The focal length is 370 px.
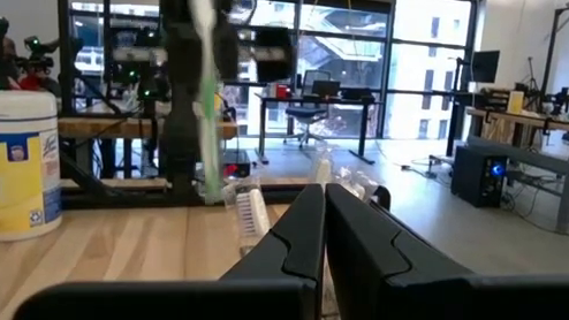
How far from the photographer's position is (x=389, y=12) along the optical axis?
483.0 centimetres

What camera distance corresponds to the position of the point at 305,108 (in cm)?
456.0

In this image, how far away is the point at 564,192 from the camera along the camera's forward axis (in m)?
2.77

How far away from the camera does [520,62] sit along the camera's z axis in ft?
15.56

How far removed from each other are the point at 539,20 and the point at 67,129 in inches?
216.03

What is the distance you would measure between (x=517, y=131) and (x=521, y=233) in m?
1.21

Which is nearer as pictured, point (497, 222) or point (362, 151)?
point (497, 222)

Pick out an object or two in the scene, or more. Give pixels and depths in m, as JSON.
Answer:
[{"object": "white lid", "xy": [12, 105], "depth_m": 0.520}]

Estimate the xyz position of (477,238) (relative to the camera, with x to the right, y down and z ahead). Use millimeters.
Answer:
(1306, 533, 2520)

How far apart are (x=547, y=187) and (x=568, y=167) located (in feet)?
1.09

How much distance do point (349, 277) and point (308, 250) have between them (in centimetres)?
2.0

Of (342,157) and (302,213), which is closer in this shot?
(302,213)

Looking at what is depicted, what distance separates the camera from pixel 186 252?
55.8 cm

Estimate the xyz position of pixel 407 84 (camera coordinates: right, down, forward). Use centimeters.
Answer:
(170.4, -104.8, 511.0)

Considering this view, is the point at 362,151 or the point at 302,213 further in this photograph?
the point at 362,151

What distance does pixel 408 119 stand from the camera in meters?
5.23

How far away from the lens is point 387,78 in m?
5.06

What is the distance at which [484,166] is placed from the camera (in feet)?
10.20
